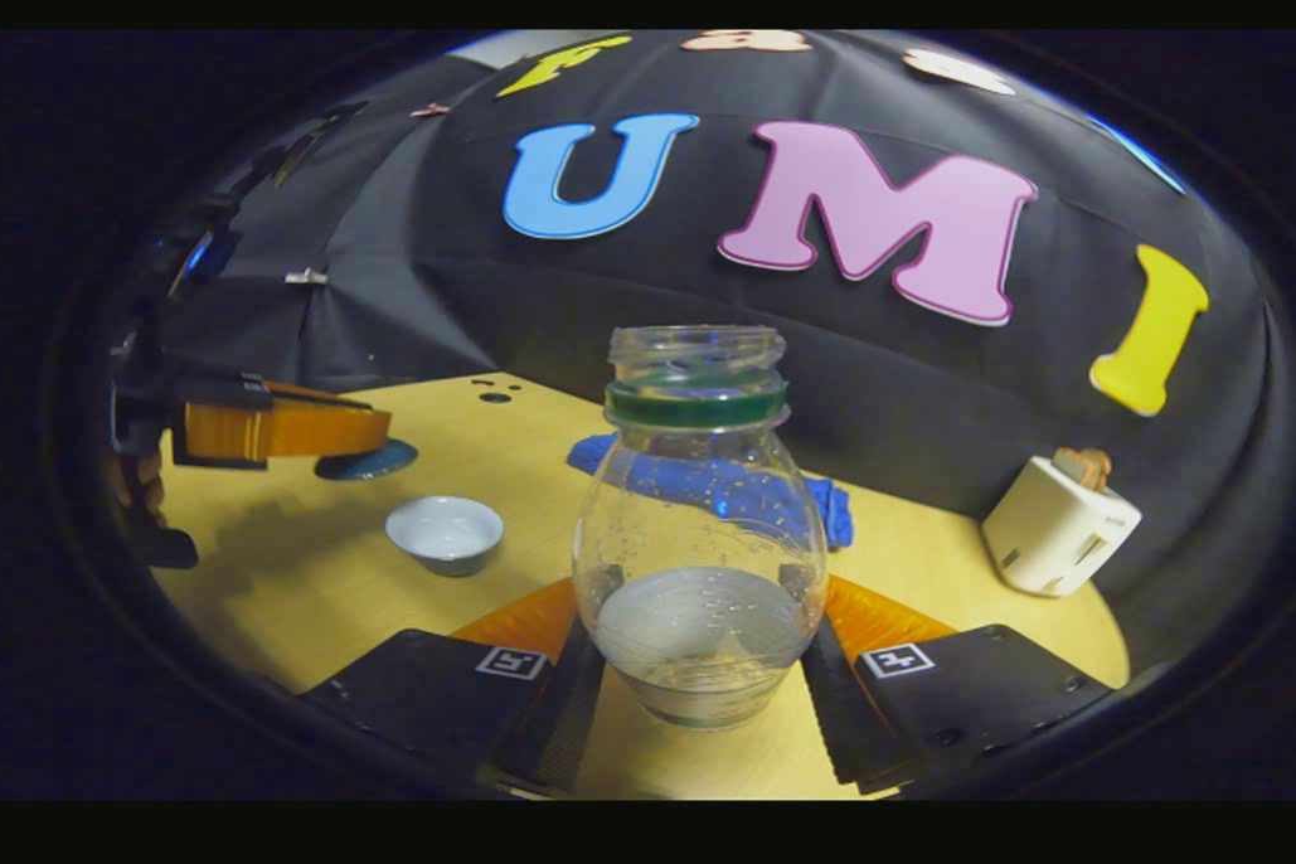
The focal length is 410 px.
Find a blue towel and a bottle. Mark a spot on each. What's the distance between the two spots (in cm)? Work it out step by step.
Blue towel: pixel (673, 480), depth: about 8.3 cm
Bottle: pixel (700, 537), depth: about 8.4 cm
Offset in the image plane: about 1.5 cm
Depth offset = 8.4 - 8.3 = 0.1 cm
Total distance = sqrt(offset in the image plane^2 + depth offset^2) = sqrt(1.5^2 + 0.1^2) = 1.5 cm
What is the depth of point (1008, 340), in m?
0.43
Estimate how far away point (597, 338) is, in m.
0.66
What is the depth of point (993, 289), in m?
0.41
